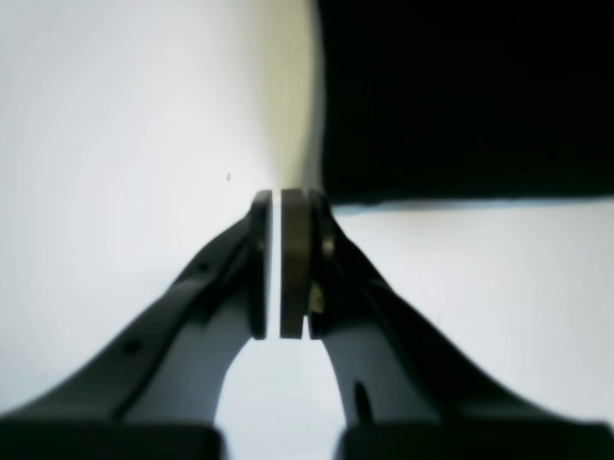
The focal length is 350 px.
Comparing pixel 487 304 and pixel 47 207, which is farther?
pixel 47 207

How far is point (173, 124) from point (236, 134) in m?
0.033

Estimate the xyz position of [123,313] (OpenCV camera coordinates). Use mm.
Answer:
(-99, 45, 180)

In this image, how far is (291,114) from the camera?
12.0 centimetres

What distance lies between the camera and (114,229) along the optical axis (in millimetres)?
172

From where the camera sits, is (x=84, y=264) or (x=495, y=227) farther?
(x=84, y=264)

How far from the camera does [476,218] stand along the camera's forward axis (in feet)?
0.337

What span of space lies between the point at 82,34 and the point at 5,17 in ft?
0.235

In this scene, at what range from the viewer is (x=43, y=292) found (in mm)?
215

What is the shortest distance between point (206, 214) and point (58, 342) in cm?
16.3

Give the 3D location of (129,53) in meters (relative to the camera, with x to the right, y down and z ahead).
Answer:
(-0.077, -0.076, 0.146)

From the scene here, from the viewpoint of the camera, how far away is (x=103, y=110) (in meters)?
0.160

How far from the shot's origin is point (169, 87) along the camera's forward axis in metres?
0.140

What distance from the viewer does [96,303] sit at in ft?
0.623

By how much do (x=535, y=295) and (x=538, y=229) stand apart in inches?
0.75

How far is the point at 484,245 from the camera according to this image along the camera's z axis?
10.3cm

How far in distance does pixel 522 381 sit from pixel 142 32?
187 mm

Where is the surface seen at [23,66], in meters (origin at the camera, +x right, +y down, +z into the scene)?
(-0.156, -0.091, 0.181)

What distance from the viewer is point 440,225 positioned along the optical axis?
10.7 cm

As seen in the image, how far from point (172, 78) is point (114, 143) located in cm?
4.7
